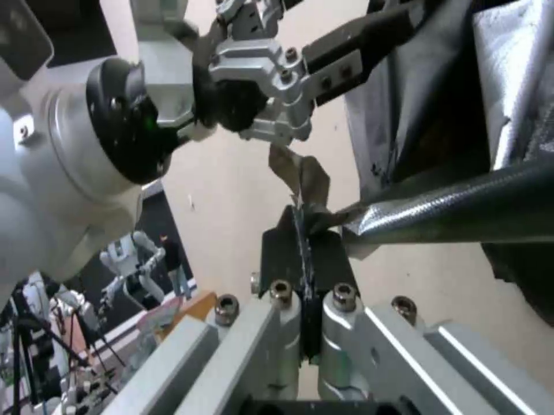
I'm wondering how far the point at 13,154 is from the point at 158,37. Answer in meters. Leave out the unit. Answer: 0.103
Where along the depth axis is the point at 158,37, counting from the camera, in meters? Leave out the unit. Answer: 0.154
Say the depth of the point at 353,195. Answer in meters. Leave out the unit. Answer: 0.522
Tell me the distance from the viewpoint to the point at 18,141. Answer in meters. Leave out the unit. Answer: 0.161
